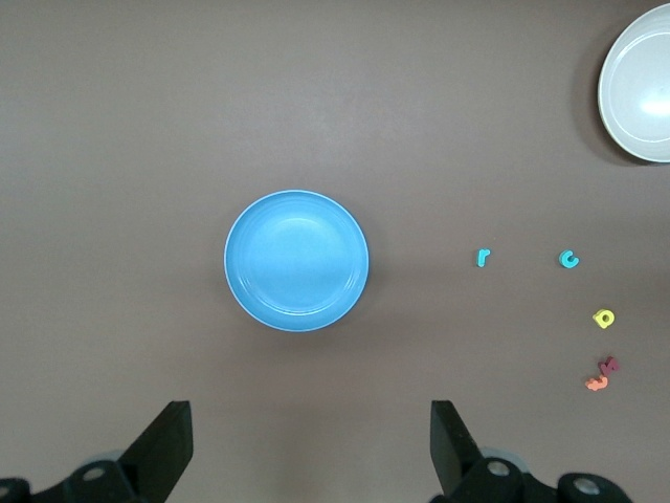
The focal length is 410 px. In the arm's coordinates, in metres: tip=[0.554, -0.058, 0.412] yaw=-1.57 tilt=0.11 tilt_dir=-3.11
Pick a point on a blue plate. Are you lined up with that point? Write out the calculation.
Blue plate: at (296, 248)
Spot straight below the gripper: (329, 242)
Gap right in the picture ≈ -0.047 m
Gap up in the picture ≈ -0.009 m
Picture right, in the arm's axes = (cos(yaw), sin(yaw)) = (cos(-1.57), sin(-1.57)) = (0.001, -1.000)
Picture up, in the arm's axes = (-sin(yaw), cos(yaw)) = (1.000, 0.001)
Move = gap right × picture right + gap up × picture up = -0.047 × (0.001, -1.000) + (-0.009) × (1.000, 0.001) = (-0.009, 0.047) m
Target = tip + move = (0.554, -0.058) + (-0.009, 0.047) = (0.545, -0.011) m
Distance to move = √((-0.009)² + 0.047²) = 0.048 m
Lined up (within 0.02 m)? 0.048 ≥ 0.02, so no
